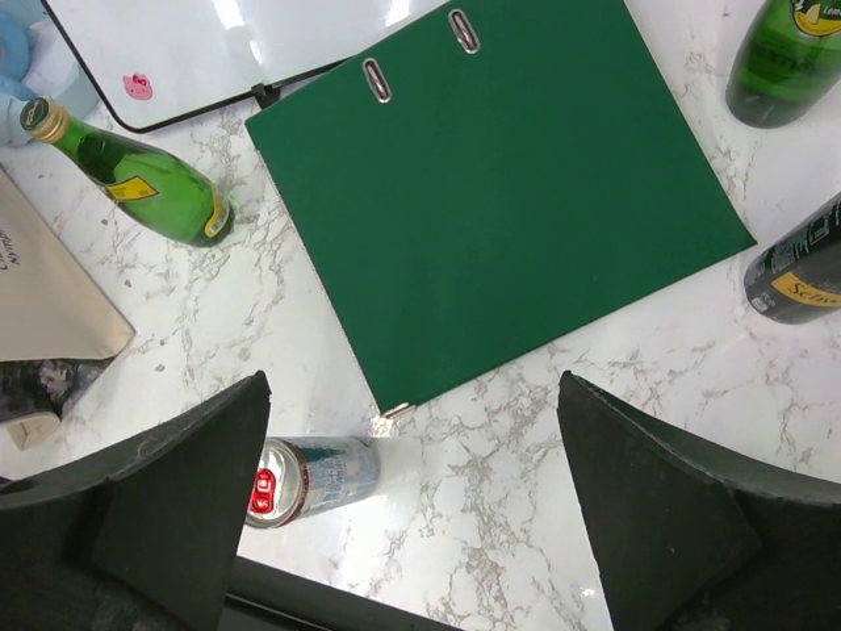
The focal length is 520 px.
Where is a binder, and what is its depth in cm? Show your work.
Position in the image: (494, 178)
Edge pixels: (313, 261), (668, 91)
Apparent size = sqrt((668 - 313)^2 + (261 - 91)^2) = 394 px
Physical size ≈ 31.0 cm
Distance = focal length * physical size / apparent size = 520 * 31.0 / 394 = 40.9 cm
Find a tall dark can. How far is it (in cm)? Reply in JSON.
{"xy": [793, 283], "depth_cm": 30.5}
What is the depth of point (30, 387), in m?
0.503
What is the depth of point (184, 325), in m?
0.499
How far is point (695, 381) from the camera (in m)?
0.371
